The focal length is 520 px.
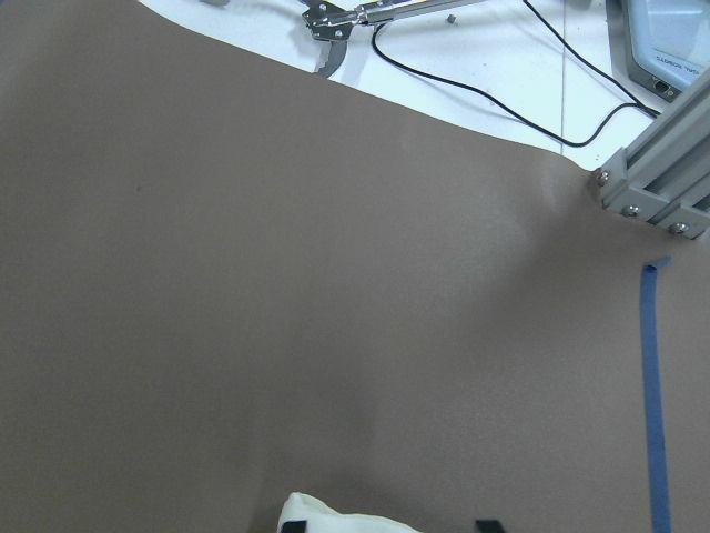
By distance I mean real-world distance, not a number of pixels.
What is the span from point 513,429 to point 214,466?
0.131 m

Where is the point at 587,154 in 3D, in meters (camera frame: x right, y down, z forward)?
(0.224, -0.111, 0.499)

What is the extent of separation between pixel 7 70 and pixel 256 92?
0.124 meters

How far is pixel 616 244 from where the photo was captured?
30.3 cm

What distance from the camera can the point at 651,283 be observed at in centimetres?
29.6

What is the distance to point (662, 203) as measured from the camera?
301 millimetres

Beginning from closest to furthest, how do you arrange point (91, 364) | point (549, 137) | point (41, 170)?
point (91, 364)
point (41, 170)
point (549, 137)

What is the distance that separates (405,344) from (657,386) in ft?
0.445

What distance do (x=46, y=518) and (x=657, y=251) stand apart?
331mm

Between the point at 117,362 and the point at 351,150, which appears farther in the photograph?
the point at 351,150

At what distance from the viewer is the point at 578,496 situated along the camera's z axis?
22.8 centimetres

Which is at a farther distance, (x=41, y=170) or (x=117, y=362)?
(x=41, y=170)

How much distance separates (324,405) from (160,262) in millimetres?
96

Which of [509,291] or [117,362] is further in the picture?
[509,291]

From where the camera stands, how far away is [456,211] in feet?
0.938

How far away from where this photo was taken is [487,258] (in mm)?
275

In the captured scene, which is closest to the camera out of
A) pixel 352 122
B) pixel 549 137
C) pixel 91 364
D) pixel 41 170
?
pixel 91 364

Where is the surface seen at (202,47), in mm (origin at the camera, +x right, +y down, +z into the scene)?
(-89, -129, 298)

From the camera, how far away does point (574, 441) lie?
0.785ft

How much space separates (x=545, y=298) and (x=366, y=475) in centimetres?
13.4

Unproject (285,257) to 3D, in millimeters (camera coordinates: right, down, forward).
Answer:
(-33, -6, 246)

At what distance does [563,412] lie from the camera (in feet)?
0.802

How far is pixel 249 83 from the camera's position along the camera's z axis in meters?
0.294
